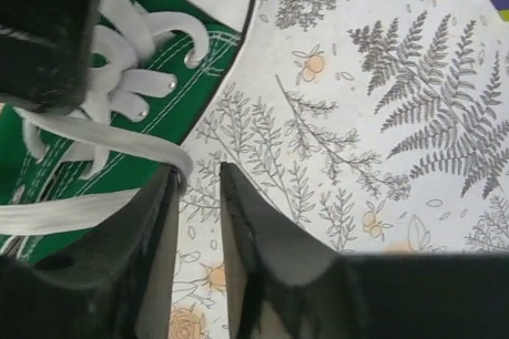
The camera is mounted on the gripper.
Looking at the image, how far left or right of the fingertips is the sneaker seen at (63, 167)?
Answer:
left 50 millimeters
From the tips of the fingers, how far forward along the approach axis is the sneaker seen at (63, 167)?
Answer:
17 millimeters
